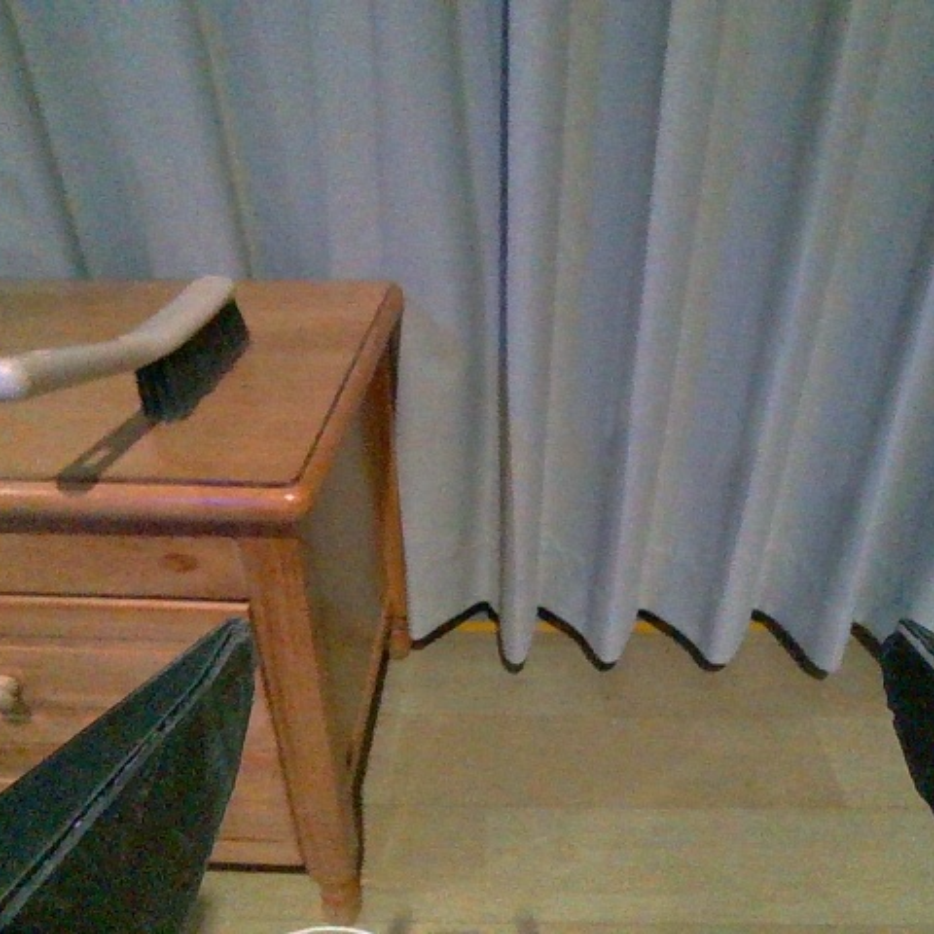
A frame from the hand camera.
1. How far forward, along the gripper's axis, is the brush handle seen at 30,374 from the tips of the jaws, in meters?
0.296
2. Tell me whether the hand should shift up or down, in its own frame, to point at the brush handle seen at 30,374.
down
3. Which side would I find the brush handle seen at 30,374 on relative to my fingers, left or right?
left
